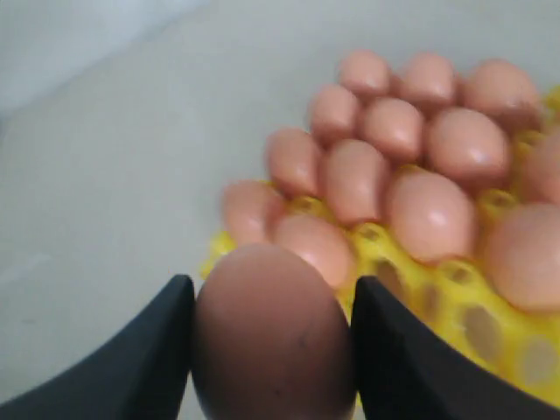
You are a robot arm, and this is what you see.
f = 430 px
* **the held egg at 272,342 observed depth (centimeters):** 9.2
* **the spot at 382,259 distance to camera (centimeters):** 23.2
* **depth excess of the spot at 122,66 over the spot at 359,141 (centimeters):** 42.7
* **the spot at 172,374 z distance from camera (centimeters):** 9.5
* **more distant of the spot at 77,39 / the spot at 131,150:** spot at 77,39
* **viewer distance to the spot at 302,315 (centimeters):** 9.6
